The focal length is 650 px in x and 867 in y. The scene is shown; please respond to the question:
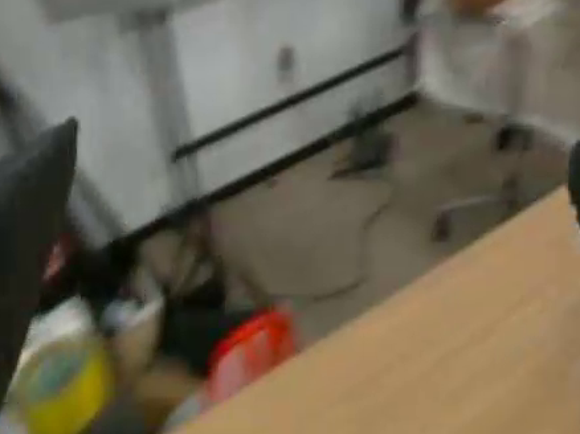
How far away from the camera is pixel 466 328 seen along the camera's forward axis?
66.6 cm

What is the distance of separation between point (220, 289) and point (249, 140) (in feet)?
3.064

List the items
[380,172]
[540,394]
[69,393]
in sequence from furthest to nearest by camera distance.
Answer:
[380,172]
[69,393]
[540,394]

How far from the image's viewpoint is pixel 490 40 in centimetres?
185.4

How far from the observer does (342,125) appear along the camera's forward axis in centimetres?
325.8

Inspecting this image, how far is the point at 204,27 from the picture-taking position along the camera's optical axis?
2.807 meters

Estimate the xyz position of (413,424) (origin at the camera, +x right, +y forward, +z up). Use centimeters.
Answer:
(11.0, 58.4, -13.7)

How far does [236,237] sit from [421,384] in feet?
7.417

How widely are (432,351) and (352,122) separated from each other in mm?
2682

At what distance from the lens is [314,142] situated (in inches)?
126.88

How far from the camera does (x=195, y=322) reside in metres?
2.073

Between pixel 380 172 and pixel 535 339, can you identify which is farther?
pixel 380 172

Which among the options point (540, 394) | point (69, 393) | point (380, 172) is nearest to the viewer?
point (540, 394)

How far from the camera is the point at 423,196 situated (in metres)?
2.819

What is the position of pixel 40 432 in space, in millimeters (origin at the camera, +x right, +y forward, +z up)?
(-330, 852, -212)

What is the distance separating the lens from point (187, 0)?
2728mm

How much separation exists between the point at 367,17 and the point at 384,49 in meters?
0.167

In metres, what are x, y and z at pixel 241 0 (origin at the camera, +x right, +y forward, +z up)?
(-0.218, 2.858, 0.737)

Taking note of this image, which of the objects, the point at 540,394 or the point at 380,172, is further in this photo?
the point at 380,172

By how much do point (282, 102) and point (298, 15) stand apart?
320 millimetres

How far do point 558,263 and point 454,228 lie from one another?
187.3cm

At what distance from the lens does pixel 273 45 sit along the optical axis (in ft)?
9.803
